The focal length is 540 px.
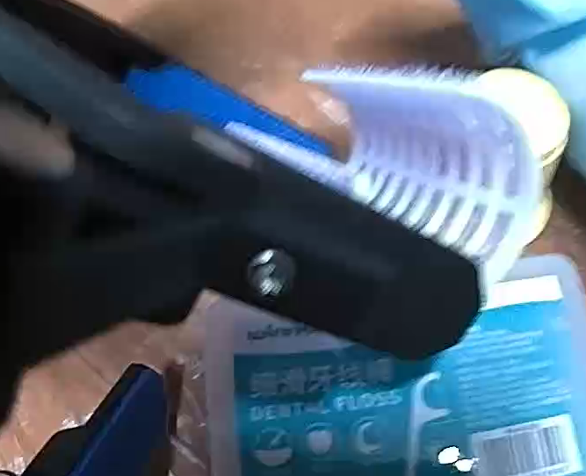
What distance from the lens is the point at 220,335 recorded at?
0.358ft

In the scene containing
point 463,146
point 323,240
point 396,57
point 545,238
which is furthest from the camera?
point 396,57

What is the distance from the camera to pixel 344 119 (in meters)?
0.169

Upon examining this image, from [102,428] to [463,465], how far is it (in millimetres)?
67

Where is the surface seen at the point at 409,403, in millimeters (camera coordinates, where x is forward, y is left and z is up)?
(98, -21, -32)

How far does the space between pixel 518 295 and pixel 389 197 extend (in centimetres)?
3.6

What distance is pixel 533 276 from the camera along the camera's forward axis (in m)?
0.105

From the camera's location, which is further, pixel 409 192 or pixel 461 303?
pixel 409 192

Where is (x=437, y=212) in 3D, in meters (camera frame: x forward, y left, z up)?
(0.103, -0.028, 0.005)

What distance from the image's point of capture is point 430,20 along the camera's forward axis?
0.192 meters

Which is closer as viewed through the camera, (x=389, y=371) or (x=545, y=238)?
(x=389, y=371)

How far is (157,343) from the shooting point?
137mm

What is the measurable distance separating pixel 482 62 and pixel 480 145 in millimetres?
104

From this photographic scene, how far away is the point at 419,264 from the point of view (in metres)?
0.073

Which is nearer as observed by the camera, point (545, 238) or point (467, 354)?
point (467, 354)

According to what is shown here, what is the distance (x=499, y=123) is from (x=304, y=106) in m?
0.097

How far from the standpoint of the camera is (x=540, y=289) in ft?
0.341

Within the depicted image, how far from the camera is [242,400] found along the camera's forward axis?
10.3cm

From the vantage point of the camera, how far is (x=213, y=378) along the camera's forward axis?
0.106 meters

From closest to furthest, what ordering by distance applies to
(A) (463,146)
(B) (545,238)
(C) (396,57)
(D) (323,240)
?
(D) (323,240) < (A) (463,146) < (B) (545,238) < (C) (396,57)

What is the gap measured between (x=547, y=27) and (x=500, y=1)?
0.56 inches

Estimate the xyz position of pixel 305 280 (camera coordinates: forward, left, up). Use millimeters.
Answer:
(64, -1, -5)

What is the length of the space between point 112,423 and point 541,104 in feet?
0.368
